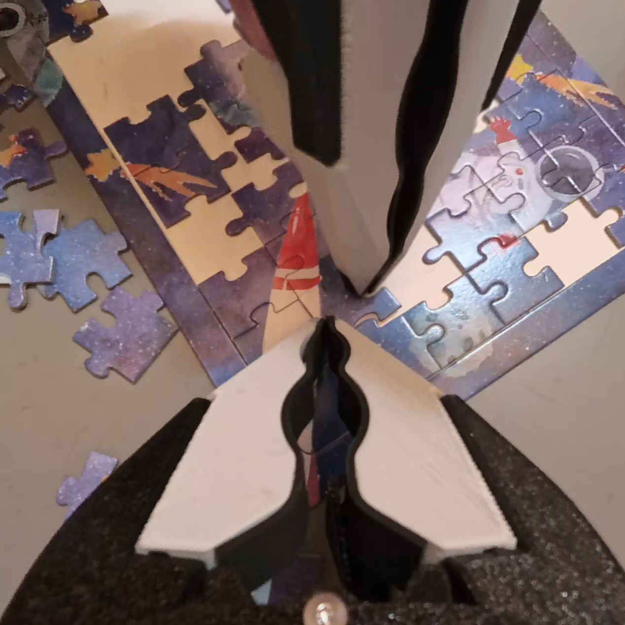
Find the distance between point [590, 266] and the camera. 16.2 centimeters
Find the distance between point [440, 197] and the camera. 17.4 centimeters
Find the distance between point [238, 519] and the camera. 6.4 centimeters
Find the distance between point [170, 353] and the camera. 15.7 centimeters
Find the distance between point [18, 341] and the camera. 16.0 centimeters
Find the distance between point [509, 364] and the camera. 15.1 centimeters
